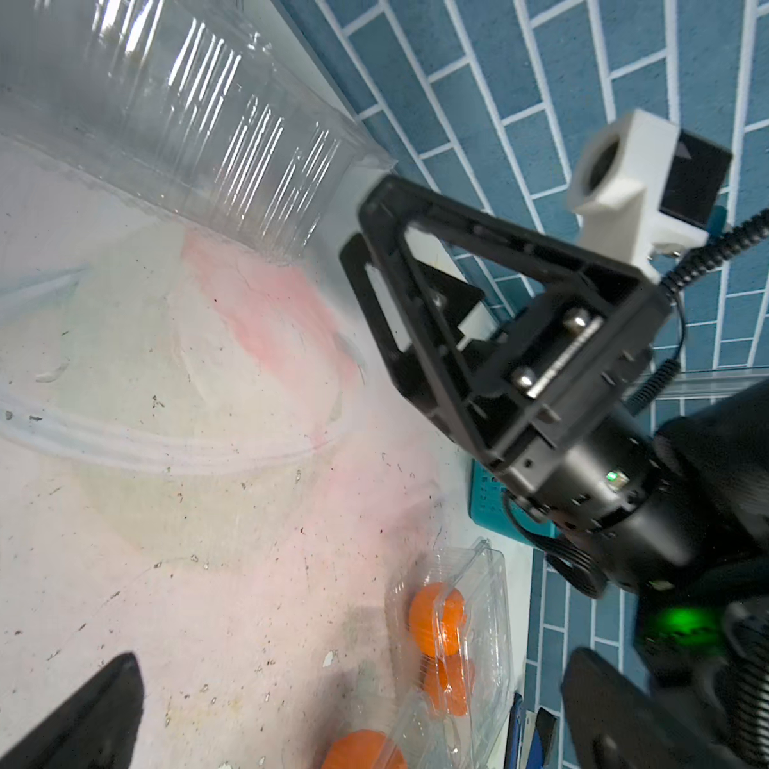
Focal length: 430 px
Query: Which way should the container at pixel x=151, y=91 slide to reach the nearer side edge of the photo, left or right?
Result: Left.
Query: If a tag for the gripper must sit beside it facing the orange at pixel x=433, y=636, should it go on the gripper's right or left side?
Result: Right.
